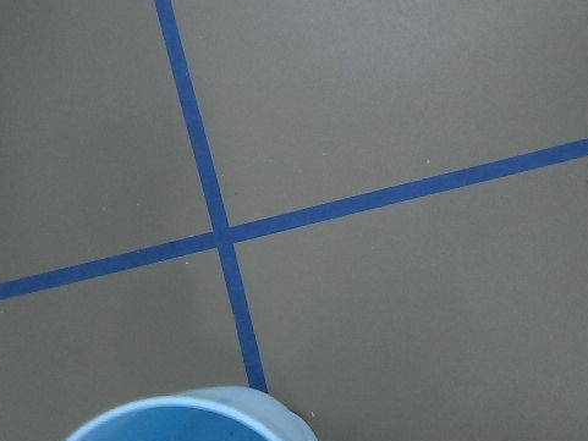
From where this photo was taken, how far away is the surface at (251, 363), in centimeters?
33 cm.
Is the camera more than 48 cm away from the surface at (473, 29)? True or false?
False.
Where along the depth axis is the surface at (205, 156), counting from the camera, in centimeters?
34 cm.
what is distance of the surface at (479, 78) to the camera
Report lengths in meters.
0.34 m.
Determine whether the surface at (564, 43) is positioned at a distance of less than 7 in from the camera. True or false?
False.
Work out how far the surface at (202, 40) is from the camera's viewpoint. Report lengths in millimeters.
344 mm.
